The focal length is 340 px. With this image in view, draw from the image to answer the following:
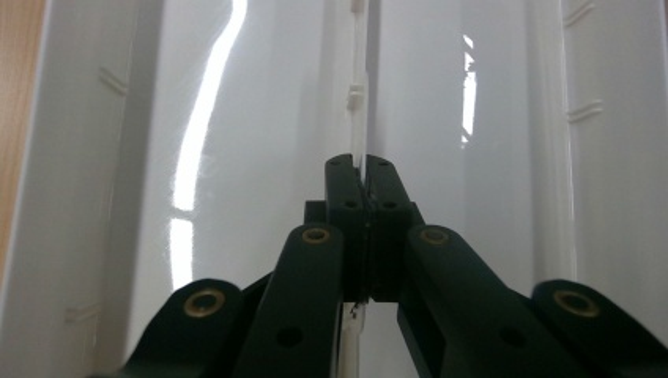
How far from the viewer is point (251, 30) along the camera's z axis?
0.194 meters

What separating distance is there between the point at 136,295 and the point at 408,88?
0.185 metres

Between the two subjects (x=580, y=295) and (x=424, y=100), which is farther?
(x=424, y=100)

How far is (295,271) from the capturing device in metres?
0.067

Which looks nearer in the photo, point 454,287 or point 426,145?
point 454,287

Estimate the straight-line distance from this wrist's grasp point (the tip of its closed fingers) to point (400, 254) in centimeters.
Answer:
3.1

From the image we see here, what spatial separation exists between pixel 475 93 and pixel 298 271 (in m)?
0.171

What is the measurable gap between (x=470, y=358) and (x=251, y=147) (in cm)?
15.9

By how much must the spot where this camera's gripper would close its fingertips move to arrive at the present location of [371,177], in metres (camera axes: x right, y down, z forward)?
(0.007, 0.001, 0.002)

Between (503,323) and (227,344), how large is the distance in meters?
0.044

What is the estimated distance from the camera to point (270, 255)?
180mm

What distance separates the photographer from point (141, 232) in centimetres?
18.0

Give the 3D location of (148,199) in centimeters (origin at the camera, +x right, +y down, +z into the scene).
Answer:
(-9.9, 0.5, 18.2)

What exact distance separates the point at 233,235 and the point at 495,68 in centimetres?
17.5

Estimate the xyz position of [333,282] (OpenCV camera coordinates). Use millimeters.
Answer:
(0, 18, 64)

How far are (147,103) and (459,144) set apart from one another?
175 millimetres

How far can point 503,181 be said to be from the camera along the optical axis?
0.191m

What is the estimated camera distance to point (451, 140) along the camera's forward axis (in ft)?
0.631

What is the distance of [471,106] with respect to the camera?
195 millimetres

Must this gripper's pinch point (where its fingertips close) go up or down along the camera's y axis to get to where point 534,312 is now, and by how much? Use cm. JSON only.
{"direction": "down", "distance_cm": 2.6}

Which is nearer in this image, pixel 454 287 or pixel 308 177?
pixel 454 287

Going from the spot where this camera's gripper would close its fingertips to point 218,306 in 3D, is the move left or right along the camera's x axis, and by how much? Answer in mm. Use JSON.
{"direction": "left", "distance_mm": 25}

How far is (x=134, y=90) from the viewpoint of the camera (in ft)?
0.616

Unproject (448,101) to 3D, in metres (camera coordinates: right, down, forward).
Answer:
(0.065, -0.050, 0.195)

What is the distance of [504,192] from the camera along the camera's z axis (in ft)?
0.623
